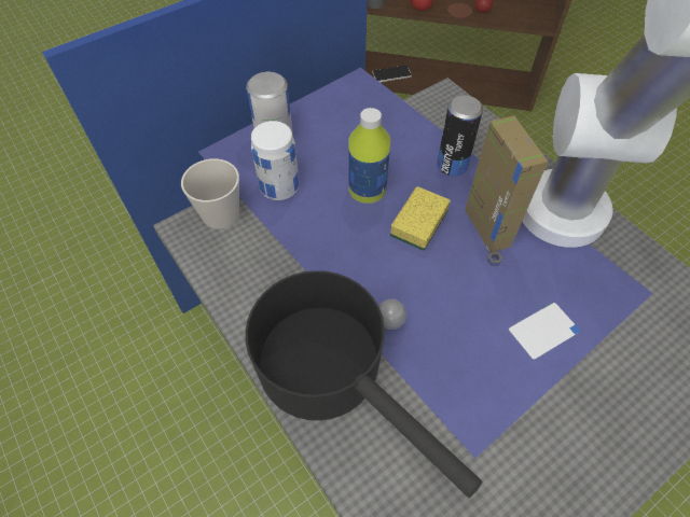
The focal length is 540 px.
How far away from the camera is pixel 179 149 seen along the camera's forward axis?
1162mm

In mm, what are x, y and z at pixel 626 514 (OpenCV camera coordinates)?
(329, 299, 632)

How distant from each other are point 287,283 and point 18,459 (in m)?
1.106

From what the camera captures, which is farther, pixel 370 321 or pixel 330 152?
pixel 330 152

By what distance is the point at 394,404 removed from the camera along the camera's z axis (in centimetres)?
60.0

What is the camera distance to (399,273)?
0.817 meters

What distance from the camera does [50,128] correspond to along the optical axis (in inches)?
80.17

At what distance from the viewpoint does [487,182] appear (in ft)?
2.559

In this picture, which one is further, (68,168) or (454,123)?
(68,168)

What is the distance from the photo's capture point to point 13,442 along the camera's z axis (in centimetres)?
139.4

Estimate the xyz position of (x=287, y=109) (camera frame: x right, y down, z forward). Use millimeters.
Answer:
(-96, -249, 904)

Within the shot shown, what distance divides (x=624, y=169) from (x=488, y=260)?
4.487ft

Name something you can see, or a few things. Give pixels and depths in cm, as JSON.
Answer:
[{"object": "box", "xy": [504, 182], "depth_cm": 73.5}, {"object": "sponge", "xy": [419, 218], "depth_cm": 83.8}, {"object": "can", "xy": [268, 99], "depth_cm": 86.2}, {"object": "cup", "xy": [214, 186], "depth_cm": 87.3}]

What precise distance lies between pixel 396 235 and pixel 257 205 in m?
0.235

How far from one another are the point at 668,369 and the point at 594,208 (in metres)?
0.258

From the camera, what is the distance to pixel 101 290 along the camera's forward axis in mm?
1644

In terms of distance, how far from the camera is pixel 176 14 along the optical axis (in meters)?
0.950
